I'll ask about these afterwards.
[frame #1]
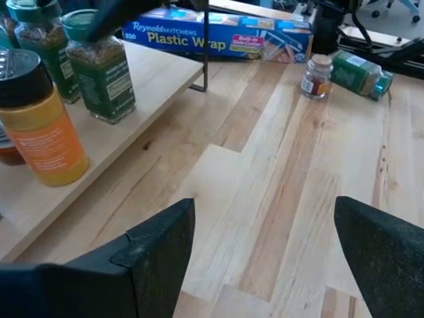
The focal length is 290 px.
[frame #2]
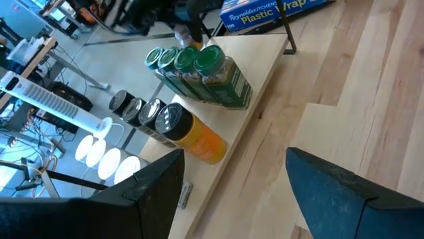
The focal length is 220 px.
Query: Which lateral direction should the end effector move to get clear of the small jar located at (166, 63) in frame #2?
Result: right
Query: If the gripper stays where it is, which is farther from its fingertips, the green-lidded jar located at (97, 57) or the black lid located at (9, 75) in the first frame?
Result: green-lidded jar
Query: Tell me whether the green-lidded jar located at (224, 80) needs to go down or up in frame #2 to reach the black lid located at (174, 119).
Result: down
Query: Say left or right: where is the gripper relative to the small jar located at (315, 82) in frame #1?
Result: left
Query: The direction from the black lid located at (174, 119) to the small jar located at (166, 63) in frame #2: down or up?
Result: up
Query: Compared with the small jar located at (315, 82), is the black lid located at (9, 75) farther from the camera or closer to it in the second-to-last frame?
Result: closer
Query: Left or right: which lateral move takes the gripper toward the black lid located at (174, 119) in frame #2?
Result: left
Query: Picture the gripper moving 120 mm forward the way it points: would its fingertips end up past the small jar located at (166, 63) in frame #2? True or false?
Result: false
